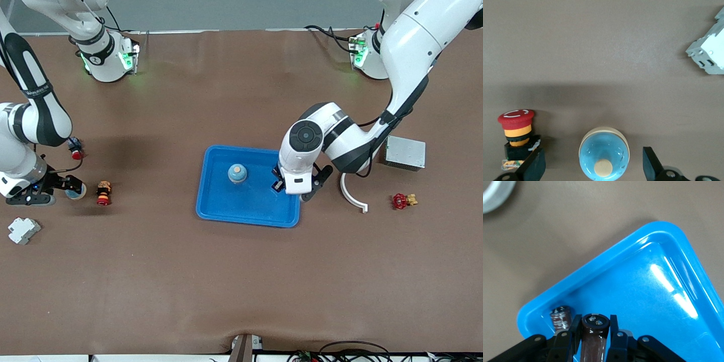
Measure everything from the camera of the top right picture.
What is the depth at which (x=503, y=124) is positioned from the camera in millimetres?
185

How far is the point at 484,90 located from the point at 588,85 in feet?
0.44

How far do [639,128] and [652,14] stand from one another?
0.463 feet

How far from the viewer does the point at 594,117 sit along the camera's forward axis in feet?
0.70

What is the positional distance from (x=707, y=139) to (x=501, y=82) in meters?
0.27

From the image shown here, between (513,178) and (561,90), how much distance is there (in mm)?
121

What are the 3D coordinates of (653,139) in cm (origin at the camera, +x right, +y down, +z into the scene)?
(6.4, 6.4, 21.4)

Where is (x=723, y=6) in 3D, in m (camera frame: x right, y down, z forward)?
(0.143, -0.100, 0.196)

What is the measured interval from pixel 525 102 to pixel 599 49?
116mm

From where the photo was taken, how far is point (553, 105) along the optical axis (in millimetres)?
212

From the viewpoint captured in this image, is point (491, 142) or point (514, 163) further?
point (491, 142)

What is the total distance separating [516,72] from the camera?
20.9 centimetres

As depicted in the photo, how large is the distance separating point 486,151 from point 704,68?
0.30m

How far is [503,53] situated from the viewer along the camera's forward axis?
0.680 ft

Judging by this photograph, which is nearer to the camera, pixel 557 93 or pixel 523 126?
pixel 523 126

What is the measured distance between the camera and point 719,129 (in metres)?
0.21

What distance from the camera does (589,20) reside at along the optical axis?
201mm

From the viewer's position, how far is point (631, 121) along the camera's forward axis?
212 mm

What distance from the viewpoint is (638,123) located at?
21.2 cm

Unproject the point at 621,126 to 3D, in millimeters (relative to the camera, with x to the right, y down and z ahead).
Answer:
(23, 47, 213)
